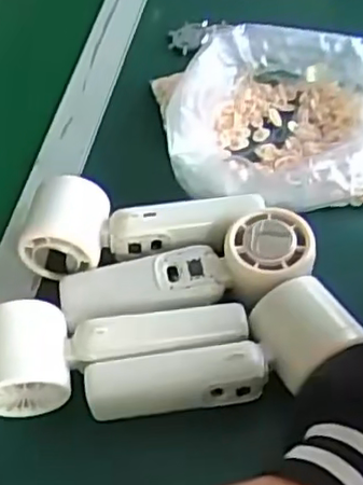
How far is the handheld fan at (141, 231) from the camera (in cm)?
48.6
